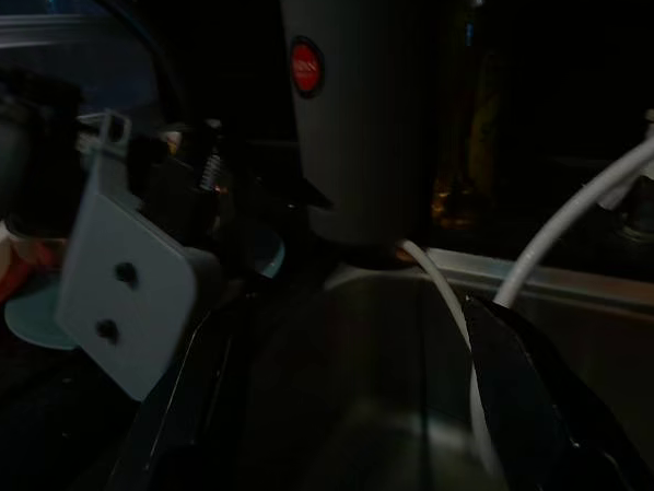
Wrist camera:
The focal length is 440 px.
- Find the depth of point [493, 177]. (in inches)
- Point [493, 177] sits about 16.2 inches away.
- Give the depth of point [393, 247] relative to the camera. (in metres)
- Roughly 0.406 metres.
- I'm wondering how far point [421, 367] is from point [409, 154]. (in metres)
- approx 0.192 metres
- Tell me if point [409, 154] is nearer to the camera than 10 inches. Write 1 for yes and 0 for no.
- 0
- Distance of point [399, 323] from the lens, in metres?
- The depth is 0.397 metres.
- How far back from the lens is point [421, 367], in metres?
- That's 0.404 metres.
